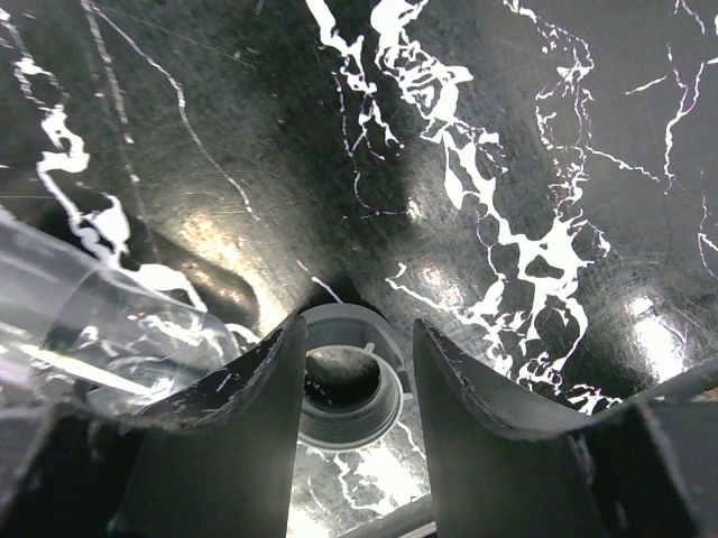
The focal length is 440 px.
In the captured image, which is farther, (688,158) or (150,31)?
(688,158)

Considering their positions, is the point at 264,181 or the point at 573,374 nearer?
the point at 264,181

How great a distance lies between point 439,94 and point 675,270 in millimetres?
132

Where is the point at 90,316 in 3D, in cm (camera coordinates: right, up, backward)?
(-9.4, -1.5, -14.9)

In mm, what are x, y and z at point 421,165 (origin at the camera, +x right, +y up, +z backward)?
(23, 42, -172)

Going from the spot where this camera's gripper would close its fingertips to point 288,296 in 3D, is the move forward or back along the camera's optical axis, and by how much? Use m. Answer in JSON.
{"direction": "forward", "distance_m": 0.040}

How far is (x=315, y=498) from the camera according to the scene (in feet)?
0.760

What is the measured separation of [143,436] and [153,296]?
0.156 metres

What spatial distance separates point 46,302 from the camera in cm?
14.0

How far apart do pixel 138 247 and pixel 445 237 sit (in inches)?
4.97

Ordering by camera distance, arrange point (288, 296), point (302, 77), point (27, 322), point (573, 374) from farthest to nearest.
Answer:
1. point (573, 374)
2. point (288, 296)
3. point (302, 77)
4. point (27, 322)

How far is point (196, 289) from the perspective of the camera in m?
0.186

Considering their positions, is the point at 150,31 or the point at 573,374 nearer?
the point at 150,31

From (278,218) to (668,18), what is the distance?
0.529ft

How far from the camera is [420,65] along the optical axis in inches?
6.25

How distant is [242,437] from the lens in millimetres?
76

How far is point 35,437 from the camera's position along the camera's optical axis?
0.109 ft

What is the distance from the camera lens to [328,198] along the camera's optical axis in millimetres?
175

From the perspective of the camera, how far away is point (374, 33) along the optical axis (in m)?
0.154

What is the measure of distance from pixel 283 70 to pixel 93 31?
6.6cm

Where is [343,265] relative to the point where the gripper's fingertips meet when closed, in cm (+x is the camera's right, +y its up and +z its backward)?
(-0.6, 2.3, -3.6)

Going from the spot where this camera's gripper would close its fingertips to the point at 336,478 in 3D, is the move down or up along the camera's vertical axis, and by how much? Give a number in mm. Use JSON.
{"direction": "down", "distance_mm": 87}

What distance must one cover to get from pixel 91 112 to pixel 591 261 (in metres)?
0.208

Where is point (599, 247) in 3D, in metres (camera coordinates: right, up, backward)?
(0.101, 0.011, -0.187)

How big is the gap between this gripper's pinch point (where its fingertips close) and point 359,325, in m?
0.034

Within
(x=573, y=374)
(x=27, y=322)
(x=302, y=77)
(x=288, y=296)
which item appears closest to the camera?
(x=27, y=322)

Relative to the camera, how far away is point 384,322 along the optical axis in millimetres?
192
